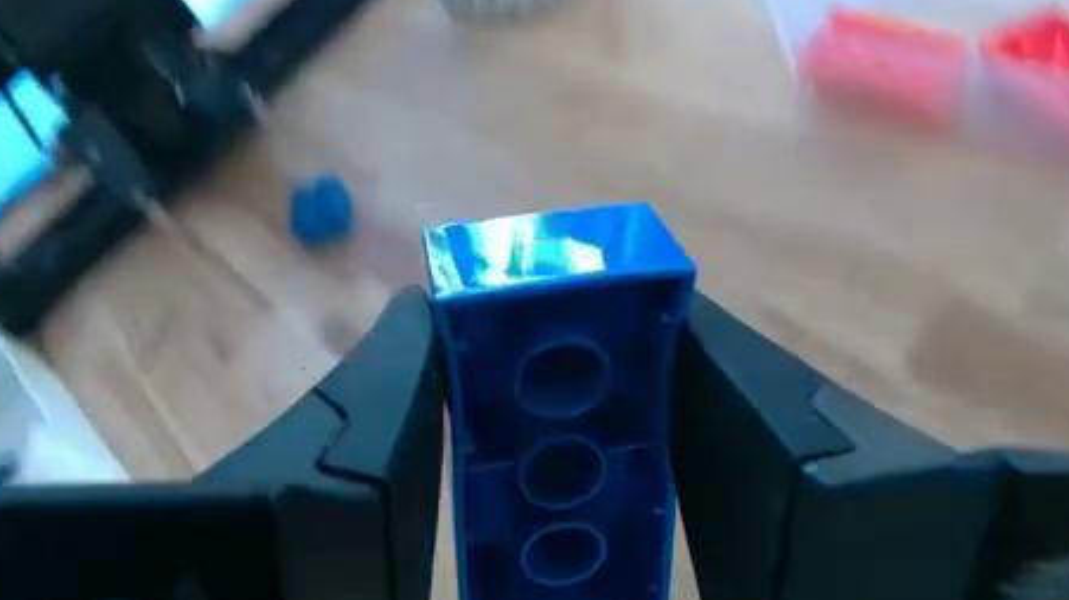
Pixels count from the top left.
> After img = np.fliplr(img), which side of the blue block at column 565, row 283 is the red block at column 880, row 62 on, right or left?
left
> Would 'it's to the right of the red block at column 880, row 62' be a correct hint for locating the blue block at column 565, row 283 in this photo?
no
